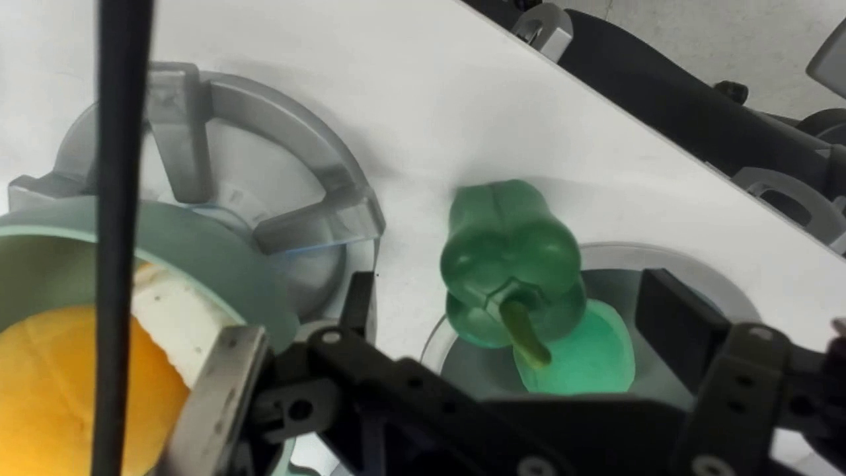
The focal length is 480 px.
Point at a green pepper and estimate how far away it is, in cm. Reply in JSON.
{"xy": [509, 258], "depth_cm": 14.4}
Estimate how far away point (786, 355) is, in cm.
10.8
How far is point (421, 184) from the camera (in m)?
0.190
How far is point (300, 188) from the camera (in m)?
0.181
